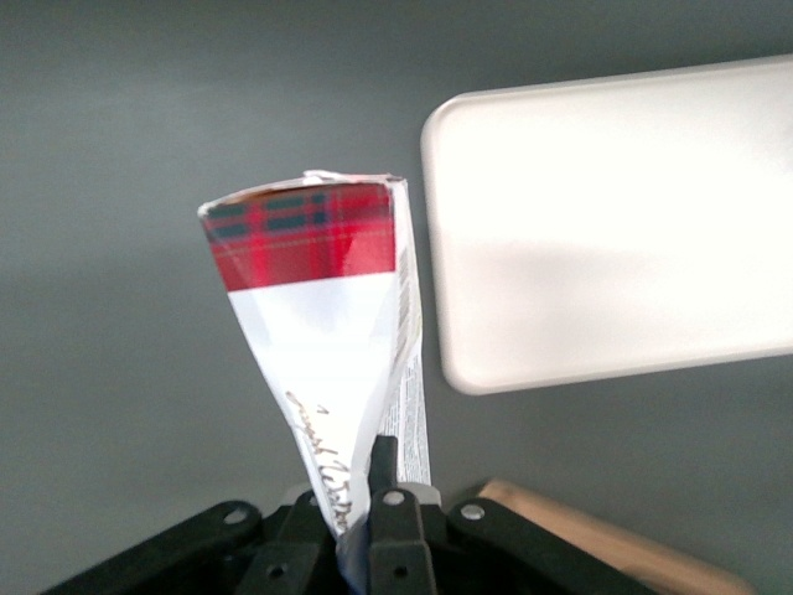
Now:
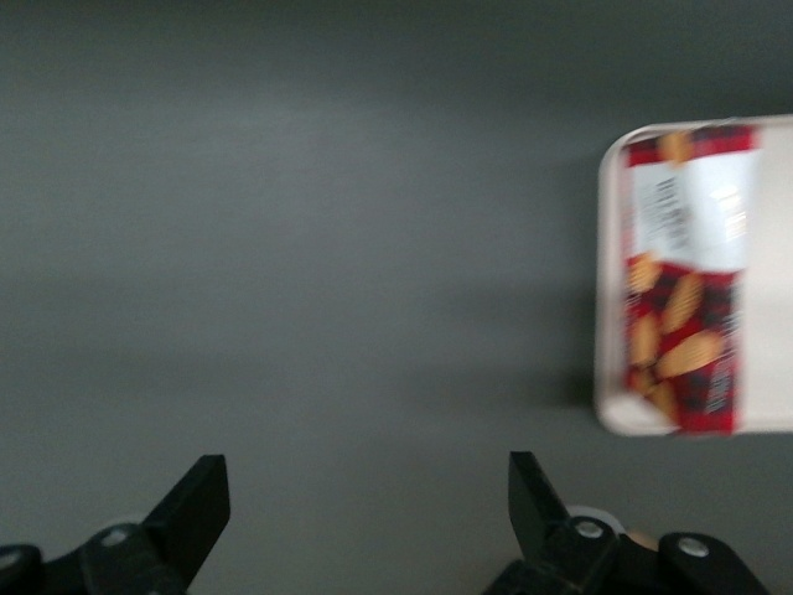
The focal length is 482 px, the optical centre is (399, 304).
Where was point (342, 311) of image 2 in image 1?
[202, 291]
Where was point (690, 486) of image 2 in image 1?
[552, 424]
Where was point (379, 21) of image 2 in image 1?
out of view
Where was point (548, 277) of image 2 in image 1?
hidden
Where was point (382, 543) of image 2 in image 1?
hidden
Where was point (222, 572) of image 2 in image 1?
hidden
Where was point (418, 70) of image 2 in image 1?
[244, 40]
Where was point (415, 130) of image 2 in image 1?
[250, 103]
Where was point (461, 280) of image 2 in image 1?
hidden
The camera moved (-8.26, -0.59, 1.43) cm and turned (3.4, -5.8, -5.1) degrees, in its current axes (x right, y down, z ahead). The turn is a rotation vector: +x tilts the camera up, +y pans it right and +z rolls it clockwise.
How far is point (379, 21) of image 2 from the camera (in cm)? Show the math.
Same point in image 1: out of view, so can't triangulate
Estimated depth ≈ 39.0 cm
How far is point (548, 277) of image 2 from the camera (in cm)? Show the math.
Same point in image 1: hidden, so can't triangulate
Estimated depth ≈ 42.1 cm
